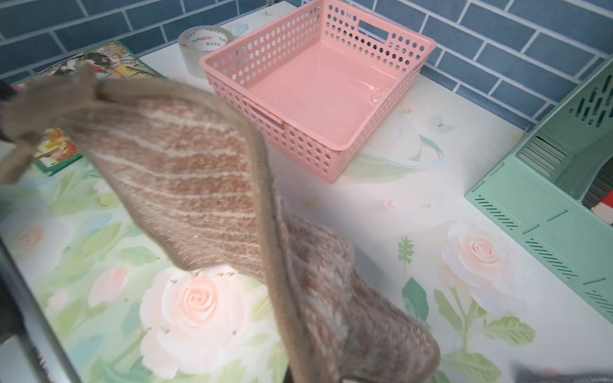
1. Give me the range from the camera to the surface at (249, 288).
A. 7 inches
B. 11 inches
B
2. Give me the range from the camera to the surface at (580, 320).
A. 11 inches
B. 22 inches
A
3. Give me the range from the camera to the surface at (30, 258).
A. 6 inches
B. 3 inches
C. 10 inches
C
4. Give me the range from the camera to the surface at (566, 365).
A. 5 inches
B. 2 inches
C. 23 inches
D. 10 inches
D
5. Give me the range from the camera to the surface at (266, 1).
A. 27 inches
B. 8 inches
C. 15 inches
A
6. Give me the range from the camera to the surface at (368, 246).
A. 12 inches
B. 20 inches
A
